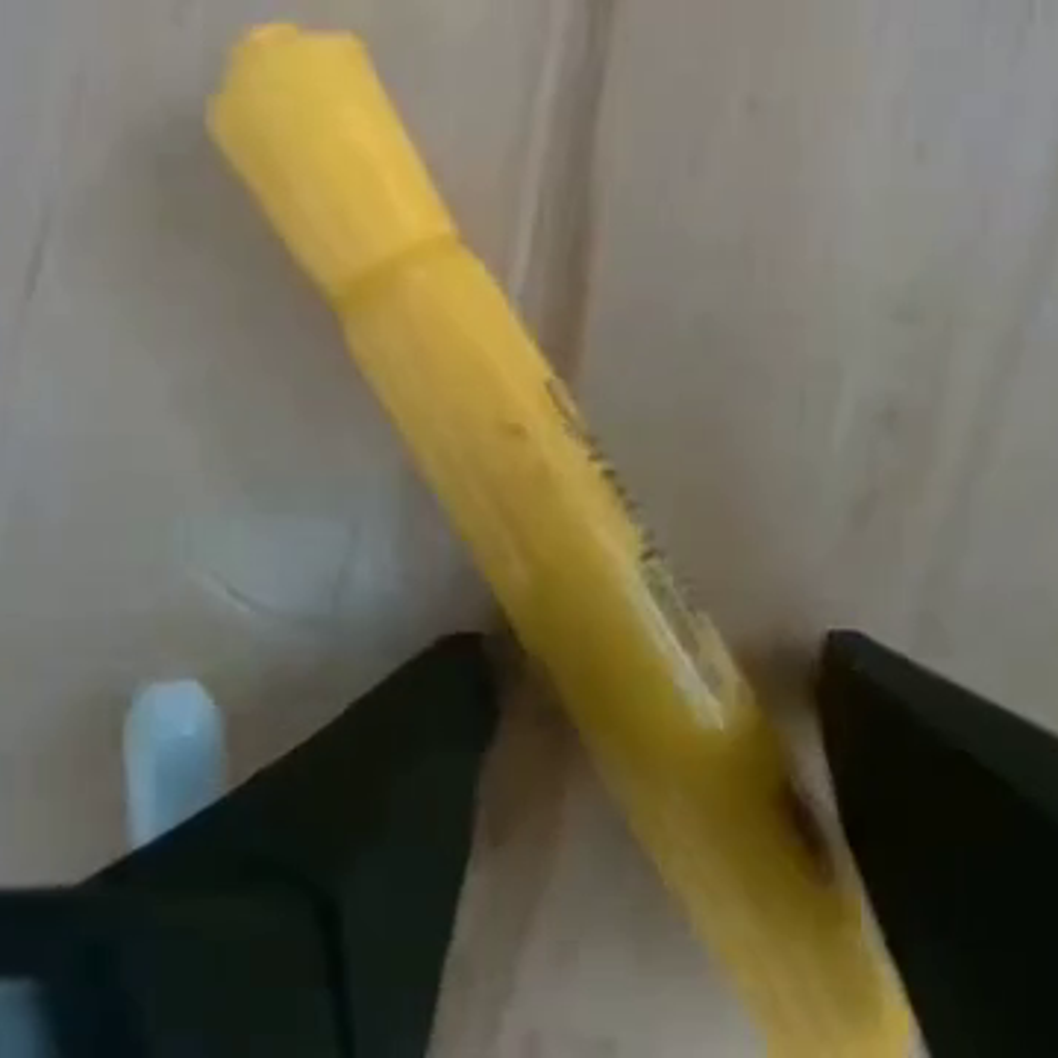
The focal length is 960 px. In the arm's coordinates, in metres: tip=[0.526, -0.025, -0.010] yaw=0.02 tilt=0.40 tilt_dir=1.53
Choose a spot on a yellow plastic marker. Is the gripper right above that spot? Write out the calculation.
Yellow plastic marker: pixel (492, 504)
Where the gripper would land: (666, 686)
Error right in the picture ≈ -0.019 m
Error up in the picture ≈ 0.018 m
Picture right, in the arm's axes = (cos(yaw), sin(yaw)) = (cos(0.02), sin(0.02)) = (1.000, 0.020)
Picture up, in the arm's axes = (-sin(yaw), cos(yaw)) = (-0.020, 1.000)
Move = error right × picture right + error up × picture up = -0.019 × (1.000, 0.020) + 0.018 × (-0.020, 1.000) = (-0.019, 0.018) m
Target = tip + move = (0.526, -0.025) + (-0.019, 0.018) = (0.507, -0.007) m
Distance to move = √((-0.019)² + 0.018²) = 0.026 m
Lined up (within 0.02 m)? 0.026 ≥ 0.02, so no
